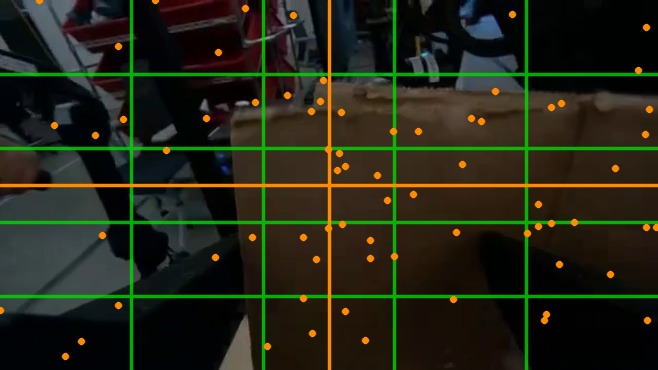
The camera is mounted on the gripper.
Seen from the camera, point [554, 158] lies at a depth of 9.8 cm.
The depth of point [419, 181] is 9.7 cm.
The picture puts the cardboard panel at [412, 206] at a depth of 9.9 cm.
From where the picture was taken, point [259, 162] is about 9.2 cm away.
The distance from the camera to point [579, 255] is 9.8 cm.
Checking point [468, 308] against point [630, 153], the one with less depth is point [630, 153].
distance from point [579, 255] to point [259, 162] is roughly 9.7 cm
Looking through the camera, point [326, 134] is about 9.2 cm away.
